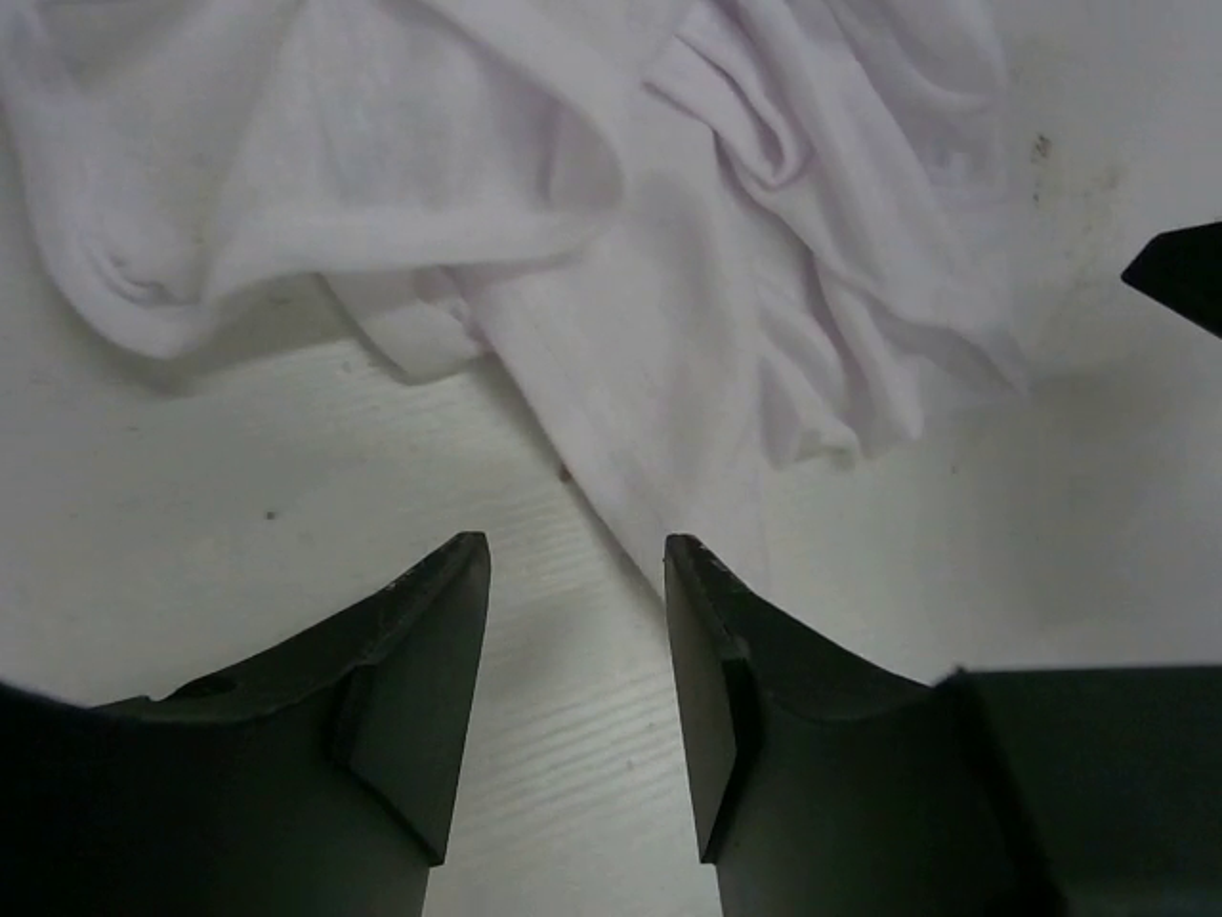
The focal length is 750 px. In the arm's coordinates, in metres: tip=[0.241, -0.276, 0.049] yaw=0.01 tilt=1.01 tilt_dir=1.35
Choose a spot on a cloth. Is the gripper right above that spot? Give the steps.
Cloth: at (711, 218)
Where the gripper would land: (525, 549)
Error right in the picture ≈ 0.051 m
Error up in the picture ≈ 0.091 m
Picture right, in the arm's axes = (cos(yaw), sin(yaw)) = (cos(0.01), sin(0.01)) = (1.000, 0.010)
Picture up, in the arm's axes = (-sin(yaw), cos(yaw)) = (-0.010, 1.000)
Move = error right × picture right + error up × picture up = 0.051 × (1.000, 0.010) + 0.091 × (-0.010, 1.000) = (0.050, 0.092) m
Goal = tip + move = (0.241, -0.276) + (0.050, 0.092) = (0.291, -0.184) m
Length of the move = √(0.050² + 0.092²) = 0.105 m
Lined up (within 0.02 m)? 0.105 ≥ 0.02, so no
